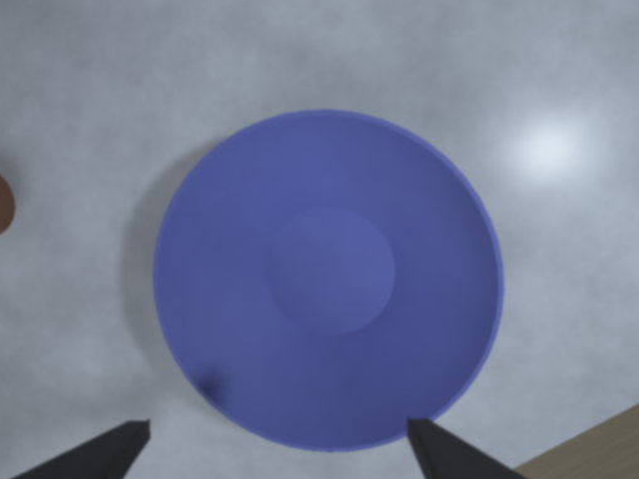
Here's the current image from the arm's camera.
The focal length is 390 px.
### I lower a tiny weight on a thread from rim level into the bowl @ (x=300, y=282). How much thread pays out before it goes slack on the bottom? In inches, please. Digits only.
2.4

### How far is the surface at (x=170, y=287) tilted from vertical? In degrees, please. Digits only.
33

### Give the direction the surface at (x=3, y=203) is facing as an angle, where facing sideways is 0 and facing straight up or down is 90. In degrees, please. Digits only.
0

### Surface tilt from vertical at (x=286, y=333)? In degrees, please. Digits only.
47

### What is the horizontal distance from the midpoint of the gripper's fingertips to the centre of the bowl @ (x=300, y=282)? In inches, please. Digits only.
0.5

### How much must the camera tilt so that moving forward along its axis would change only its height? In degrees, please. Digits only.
10

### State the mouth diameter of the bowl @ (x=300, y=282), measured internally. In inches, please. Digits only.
8.2

